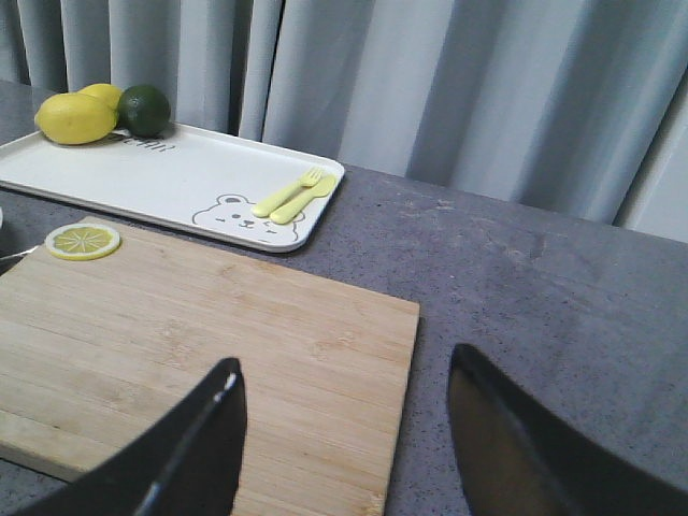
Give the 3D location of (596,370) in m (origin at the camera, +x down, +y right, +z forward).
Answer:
(0.107, 0.219, 0.457)

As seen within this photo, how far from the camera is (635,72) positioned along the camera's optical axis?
0.679m

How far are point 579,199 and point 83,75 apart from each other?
2.579ft

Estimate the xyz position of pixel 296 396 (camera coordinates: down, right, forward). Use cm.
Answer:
(10.0, -3.0, 35.3)

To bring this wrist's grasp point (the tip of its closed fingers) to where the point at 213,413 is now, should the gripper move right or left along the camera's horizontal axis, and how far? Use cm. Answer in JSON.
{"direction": "left", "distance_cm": 2.4}

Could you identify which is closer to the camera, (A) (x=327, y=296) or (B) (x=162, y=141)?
(A) (x=327, y=296)

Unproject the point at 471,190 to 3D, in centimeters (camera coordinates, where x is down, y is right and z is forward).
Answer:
(-8.3, 19.8, 80.3)

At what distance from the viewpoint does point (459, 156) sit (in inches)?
31.37

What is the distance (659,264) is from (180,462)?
0.718 metres

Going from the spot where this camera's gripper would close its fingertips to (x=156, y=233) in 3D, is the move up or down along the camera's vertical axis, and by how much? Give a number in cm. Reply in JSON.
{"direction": "up", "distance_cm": 4.3}

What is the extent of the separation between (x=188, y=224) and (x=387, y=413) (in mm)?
291

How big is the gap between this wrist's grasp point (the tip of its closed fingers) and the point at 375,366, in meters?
0.282

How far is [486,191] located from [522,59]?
0.620ft

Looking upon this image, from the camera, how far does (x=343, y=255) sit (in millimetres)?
557

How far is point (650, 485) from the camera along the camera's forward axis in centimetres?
6.4

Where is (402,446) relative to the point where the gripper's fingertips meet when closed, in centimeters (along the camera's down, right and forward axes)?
(10.1, 3.8, 23.5)

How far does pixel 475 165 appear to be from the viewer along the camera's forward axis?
0.785 metres

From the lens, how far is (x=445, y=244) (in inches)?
24.24

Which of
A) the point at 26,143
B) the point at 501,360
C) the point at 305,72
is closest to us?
the point at 501,360

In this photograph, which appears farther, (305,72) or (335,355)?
(305,72)

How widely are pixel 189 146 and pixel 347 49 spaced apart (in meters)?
0.263

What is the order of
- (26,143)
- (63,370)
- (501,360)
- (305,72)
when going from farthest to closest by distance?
(305,72)
(26,143)
(501,360)
(63,370)

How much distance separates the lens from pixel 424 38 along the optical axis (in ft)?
2.293

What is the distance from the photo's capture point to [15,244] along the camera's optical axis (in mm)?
475

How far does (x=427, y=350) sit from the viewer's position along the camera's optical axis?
17.37 inches

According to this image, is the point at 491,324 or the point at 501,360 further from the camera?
the point at 491,324

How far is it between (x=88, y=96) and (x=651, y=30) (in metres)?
0.700
